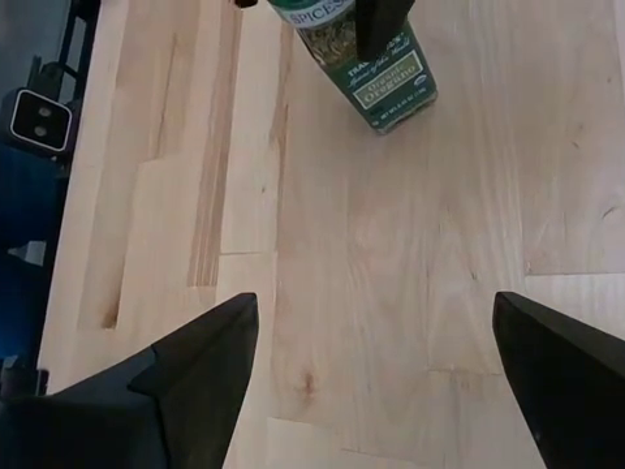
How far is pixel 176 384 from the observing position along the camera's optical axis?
65 mm

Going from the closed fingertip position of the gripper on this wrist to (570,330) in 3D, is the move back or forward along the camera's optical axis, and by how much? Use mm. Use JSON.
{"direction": "back", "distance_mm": 29}

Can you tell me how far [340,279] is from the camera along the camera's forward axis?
0.24 m

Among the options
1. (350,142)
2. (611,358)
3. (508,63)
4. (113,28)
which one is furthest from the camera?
(113,28)

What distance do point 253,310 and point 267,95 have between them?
22.8cm

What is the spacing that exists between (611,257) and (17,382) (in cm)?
42.7

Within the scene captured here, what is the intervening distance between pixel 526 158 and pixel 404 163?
0.06 metres

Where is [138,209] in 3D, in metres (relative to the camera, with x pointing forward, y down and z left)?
(0.337, -0.020, 0.135)

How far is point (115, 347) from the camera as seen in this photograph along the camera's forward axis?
31.7 cm

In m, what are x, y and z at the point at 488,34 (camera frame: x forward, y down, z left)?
(0.227, -0.111, -0.098)

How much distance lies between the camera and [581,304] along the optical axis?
0.18 meters

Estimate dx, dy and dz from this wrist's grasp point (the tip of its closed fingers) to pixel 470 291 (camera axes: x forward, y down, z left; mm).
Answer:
(96, 9, -62)

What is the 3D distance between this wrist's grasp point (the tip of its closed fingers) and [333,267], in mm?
136

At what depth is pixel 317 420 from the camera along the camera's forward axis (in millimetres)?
229

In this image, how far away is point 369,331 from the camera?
22.5cm

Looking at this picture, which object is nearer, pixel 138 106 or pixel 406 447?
pixel 406 447

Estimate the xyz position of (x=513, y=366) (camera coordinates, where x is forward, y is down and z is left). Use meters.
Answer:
(0.093, 0.030, -0.046)

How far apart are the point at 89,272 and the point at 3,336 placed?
1.672ft

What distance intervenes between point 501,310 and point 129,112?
1.178 feet

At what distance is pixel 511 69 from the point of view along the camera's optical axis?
0.22 metres

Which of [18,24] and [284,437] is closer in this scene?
[284,437]

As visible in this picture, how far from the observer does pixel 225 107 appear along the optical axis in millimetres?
314

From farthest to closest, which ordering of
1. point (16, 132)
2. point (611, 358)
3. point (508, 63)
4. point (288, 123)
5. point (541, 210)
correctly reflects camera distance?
point (16, 132), point (288, 123), point (508, 63), point (541, 210), point (611, 358)

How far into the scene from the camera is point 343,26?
0.17 meters

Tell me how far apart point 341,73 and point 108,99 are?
0.937 feet

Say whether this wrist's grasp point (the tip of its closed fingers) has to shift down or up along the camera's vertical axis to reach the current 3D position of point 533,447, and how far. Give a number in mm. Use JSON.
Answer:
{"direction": "down", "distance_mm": 74}

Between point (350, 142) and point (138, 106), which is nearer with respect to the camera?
point (350, 142)
